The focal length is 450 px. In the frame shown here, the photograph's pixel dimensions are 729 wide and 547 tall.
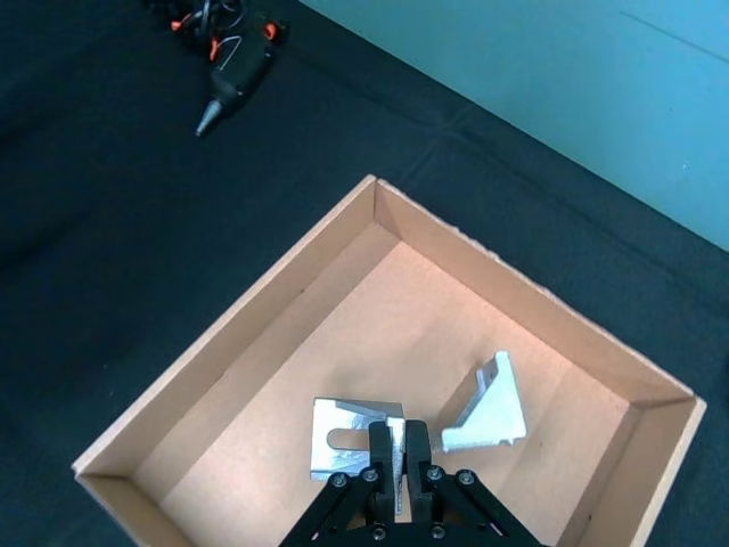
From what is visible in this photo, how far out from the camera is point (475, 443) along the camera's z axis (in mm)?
199

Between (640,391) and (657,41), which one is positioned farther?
(657,41)

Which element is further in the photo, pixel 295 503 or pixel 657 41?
pixel 657 41

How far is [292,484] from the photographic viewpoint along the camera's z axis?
0.712 ft

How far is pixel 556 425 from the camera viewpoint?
0.234 m

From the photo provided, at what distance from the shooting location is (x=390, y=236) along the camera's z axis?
280 mm

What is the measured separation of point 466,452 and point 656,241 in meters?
0.186

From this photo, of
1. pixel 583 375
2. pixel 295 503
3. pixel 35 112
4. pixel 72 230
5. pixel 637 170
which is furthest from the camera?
pixel 637 170

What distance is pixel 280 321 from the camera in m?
0.253

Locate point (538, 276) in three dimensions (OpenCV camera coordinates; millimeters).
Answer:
(107, 1, 274)

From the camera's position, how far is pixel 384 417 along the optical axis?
0.163 meters

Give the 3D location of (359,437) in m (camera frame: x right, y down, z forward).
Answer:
(-0.002, 0.061, 0.169)

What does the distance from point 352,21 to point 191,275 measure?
0.259m

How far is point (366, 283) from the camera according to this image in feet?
0.871

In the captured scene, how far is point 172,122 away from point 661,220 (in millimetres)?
338

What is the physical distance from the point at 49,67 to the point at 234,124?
0.152 meters

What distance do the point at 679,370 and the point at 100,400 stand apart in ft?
1.041

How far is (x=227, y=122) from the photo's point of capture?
0.316 metres

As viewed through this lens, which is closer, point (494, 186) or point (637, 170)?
point (494, 186)

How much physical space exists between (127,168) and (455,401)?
0.255m

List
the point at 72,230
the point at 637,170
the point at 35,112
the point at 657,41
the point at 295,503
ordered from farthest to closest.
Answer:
the point at 637,170 > the point at 657,41 > the point at 35,112 > the point at 72,230 > the point at 295,503

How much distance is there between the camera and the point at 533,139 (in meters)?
0.318

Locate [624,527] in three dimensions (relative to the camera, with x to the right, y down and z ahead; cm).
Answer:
(11.1, 10.7, 18.9)
